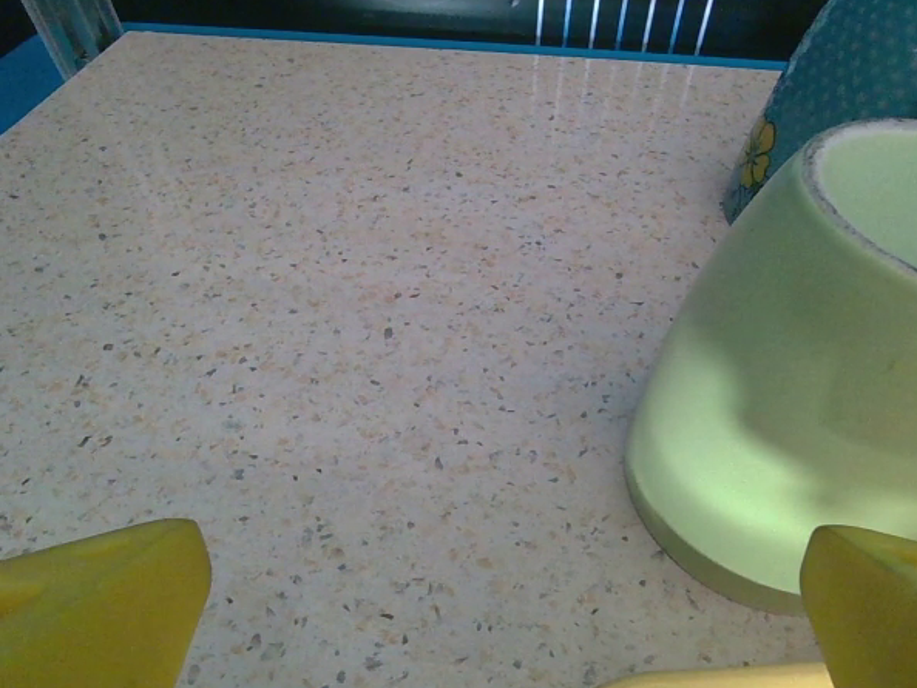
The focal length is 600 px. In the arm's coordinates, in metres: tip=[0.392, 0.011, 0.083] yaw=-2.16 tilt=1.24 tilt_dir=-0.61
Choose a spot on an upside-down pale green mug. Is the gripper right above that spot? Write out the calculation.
Upside-down pale green mug: pixel (818, 384)
Spot straight below the gripper: (488, 681)
Error right in the image ≈ 0.056 m
Error up in the image ≈ 0.029 m
Image right, in the arm's axes = (cos(yaw), sin(yaw)) = (cos(-2.16), sin(-2.16)) = (-0.556, -0.831)
Image up, in the arm's axes = (-sin(yaw), cos(yaw)) = (0.831, -0.556)
Move = error right × image right + error up × image up = 0.056 × (-0.556, -0.831) + 0.029 × (0.831, -0.556) = (-0.007, -0.063) m
New position = tip + move = (0.392, 0.011) + (-0.007, -0.063) = (0.385, -0.052) m
Distance to move = √((-0.007)² + (-0.063)²) = 0.063 m
Lined up (within 0.02 m)? 0.063 ≥ 0.02, so no
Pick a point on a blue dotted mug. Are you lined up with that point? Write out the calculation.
Blue dotted mug: pixel (880, 60)
Spot straight below the gripper: (488, 681)
Error right in the image ≈ 0.123 m
Error up in the image ≈ 0.163 m
Image right, in the arm's axes = (cos(yaw), sin(yaw)) = (cos(-2.16), sin(-2.16)) = (-0.556, -0.831)
Image up, in the arm's axes = (-sin(yaw), cos(yaw)) = (0.831, -0.556)
Move = error right × image right + error up × image up = 0.123 × (-0.556, -0.831) + 0.163 × (0.831, -0.556) = (0.067, -0.193) m
New position = tip + move = (0.392, 0.011) + (0.067, -0.193) = (0.459, -0.182) m
Distance to move = √(0.067² + (-0.193)²) = 0.204 m
Lined up (within 0.02 m)? 0.204 ≥ 0.02, so no
